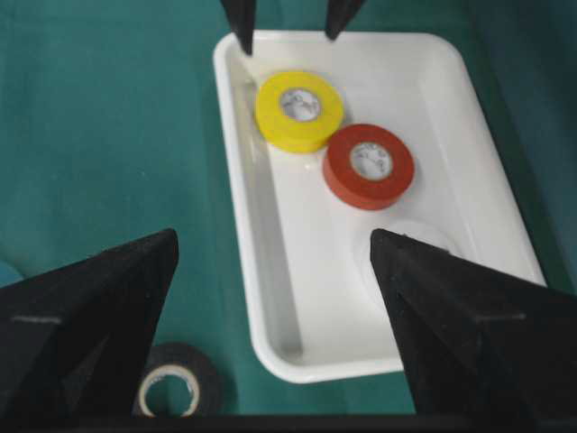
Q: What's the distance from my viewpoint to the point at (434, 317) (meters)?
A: 0.109
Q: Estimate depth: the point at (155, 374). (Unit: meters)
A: 0.368
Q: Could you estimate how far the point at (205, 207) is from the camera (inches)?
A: 17.4
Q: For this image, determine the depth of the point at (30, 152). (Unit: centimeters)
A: 43.4
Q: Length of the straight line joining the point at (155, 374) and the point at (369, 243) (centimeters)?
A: 18.9
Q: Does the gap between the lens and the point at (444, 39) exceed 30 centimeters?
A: yes
